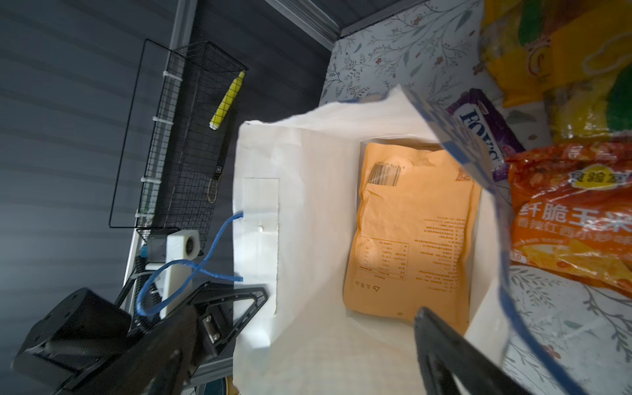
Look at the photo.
<question>how far is the purple packet from the camera along each axis (x right, y down, z forward)? give three numbers in cm.</question>
<answer>24.2, -11.2, 31.8</answer>
<question>State the position of the tan pouch relative to the fingertips of the gripper as x, y, z values in cm, with the camera axes being x right, y down, z forward.</question>
<answer>14.9, -4.5, 18.8</answer>
